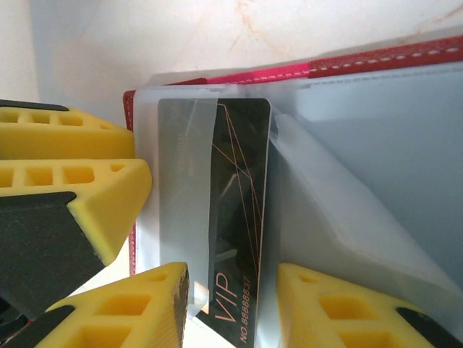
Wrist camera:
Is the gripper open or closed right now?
The gripper is open.
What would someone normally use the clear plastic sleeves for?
Holding and protecting cards
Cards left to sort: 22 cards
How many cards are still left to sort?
22 cards
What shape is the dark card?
Rectangular with rounded corners
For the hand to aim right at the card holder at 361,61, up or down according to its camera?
Move the hand up.
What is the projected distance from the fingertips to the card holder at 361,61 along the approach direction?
About 0.009 meters along the axis.
